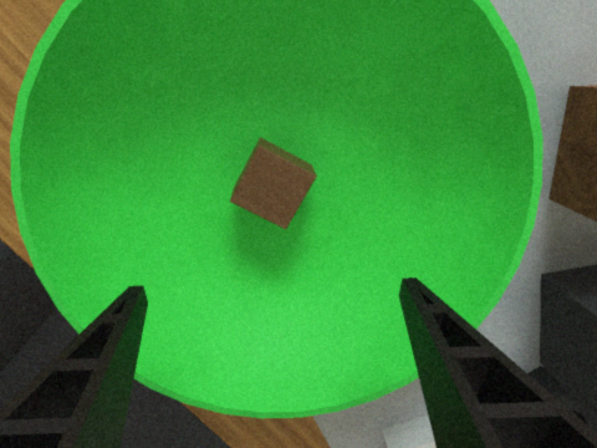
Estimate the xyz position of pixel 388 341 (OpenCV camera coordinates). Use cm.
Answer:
(3.7, 4.8, 18.7)

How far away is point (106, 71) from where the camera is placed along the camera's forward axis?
15.1 cm

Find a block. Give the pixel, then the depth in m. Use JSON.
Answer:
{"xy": [273, 183], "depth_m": 0.166}

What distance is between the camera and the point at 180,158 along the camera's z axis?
0.182 m

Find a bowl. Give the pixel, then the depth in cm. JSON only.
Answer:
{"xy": [322, 91], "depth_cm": 17.7}

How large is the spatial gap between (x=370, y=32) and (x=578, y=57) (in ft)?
0.293

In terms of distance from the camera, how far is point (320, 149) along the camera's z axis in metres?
0.185

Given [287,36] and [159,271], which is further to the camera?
[159,271]

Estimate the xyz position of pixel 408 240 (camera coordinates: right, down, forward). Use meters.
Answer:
(0.046, 0.007, 0.191)

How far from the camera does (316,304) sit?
0.200 meters

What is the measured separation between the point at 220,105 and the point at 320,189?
53 millimetres

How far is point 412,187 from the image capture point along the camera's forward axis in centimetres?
18.7

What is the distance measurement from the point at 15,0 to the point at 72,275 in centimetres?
10.5

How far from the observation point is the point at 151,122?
0.172 metres

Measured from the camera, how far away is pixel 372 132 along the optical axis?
0.184 metres

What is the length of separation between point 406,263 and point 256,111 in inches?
3.45

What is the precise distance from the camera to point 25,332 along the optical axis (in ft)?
1.591
